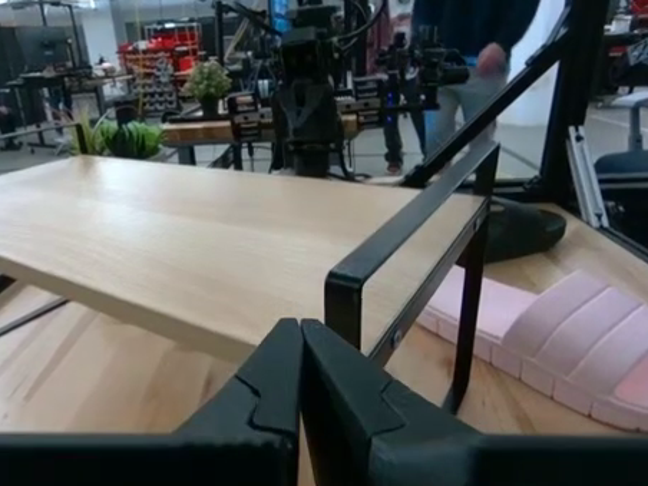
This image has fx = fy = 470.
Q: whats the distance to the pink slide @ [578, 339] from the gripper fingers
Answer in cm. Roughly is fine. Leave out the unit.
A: 30
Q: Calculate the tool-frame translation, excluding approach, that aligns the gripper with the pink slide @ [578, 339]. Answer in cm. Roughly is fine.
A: right: 21, then down: 10
